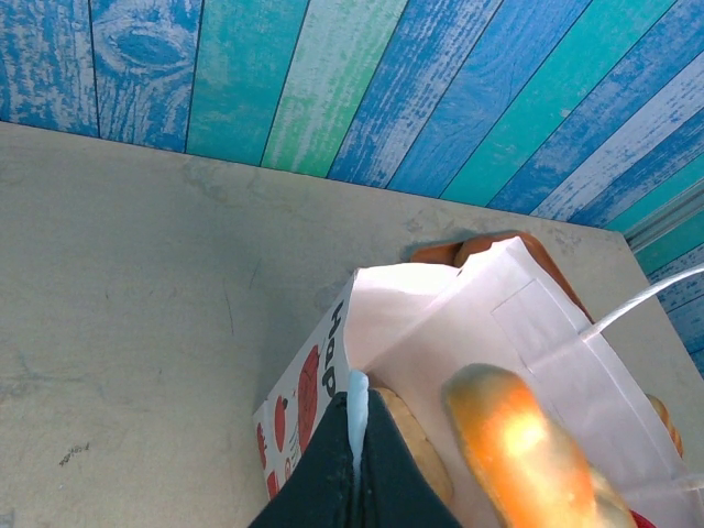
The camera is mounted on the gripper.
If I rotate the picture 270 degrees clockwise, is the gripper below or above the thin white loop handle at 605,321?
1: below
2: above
1
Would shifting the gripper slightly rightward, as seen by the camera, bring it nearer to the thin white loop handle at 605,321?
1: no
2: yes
2
